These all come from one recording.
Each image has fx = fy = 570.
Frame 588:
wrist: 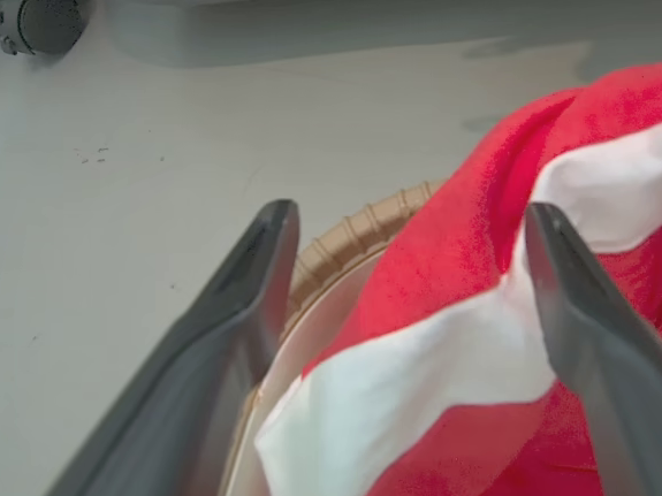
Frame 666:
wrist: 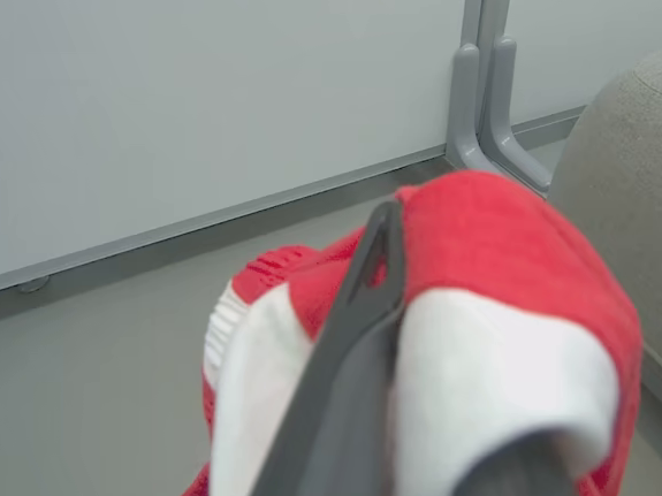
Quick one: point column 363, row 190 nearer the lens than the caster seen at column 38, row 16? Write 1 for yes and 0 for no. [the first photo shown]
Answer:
1
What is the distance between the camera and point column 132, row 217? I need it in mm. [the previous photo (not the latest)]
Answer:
391
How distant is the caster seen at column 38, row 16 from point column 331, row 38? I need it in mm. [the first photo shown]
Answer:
232
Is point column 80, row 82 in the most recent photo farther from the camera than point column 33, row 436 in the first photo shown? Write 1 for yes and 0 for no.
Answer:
1
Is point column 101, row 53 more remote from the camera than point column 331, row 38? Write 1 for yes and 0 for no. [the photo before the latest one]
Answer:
1
